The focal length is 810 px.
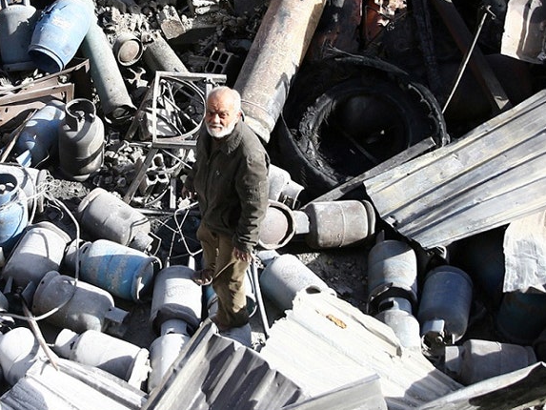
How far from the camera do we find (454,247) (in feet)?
19.8

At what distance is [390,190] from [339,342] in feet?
5.48

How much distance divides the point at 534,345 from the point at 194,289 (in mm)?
2300

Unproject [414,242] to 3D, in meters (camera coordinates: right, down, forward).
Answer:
(1.03, 0.27, 5.90)

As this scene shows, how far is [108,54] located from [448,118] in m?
3.03

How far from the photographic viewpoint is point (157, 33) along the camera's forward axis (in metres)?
7.51

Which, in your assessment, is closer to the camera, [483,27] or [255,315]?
[255,315]

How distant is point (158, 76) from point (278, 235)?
182 cm

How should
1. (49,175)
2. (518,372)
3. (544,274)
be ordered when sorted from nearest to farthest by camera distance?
(518,372)
(544,274)
(49,175)

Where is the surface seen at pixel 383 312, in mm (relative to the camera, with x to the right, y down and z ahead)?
(732, 708, 5410)

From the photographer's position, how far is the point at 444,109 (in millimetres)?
6724

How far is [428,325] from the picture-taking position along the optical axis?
545 centimetres

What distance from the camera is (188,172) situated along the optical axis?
20.7 feet

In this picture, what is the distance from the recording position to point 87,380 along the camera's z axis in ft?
14.5

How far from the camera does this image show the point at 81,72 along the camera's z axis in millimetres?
7035

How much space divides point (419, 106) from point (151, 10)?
2.83 m

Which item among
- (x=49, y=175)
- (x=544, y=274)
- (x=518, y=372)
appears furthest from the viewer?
(x=49, y=175)

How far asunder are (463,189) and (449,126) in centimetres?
128

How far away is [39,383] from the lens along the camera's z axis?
4.30 metres

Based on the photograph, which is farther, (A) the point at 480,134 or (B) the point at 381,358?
(A) the point at 480,134

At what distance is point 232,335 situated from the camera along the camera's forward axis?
522 centimetres

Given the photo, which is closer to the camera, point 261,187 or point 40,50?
point 261,187

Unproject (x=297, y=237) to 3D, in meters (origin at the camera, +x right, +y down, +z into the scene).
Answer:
(0.18, 0.24, 6.02)
